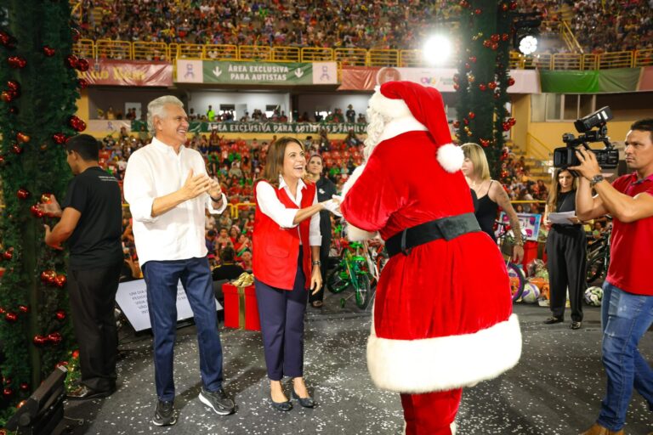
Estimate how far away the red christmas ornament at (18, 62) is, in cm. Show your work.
Opposite edges: (7, 60), (26, 63)
Real span ≈ 12.4 cm
Span in the image = sqrt((26 - 7)^2 + (63 - 60)^2) = 19 px
Focal length ≈ 520 px
Depth = focal length * real span / span in the image = 520 * 12.4 / 19 = 339.4 cm
